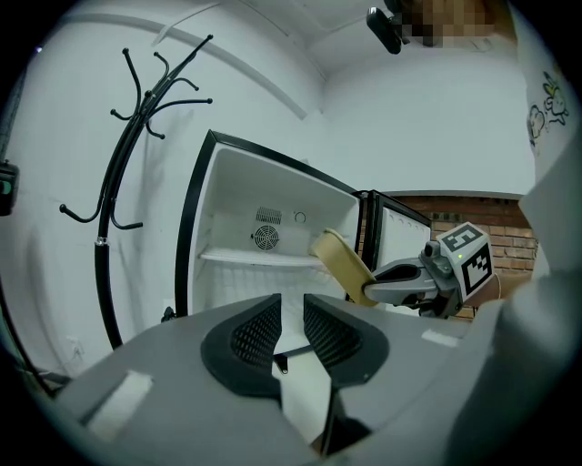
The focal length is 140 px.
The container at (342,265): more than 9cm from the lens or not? yes
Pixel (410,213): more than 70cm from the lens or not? no
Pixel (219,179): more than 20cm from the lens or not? yes
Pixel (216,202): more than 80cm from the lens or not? no
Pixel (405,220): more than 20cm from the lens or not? yes
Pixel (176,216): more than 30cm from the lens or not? yes
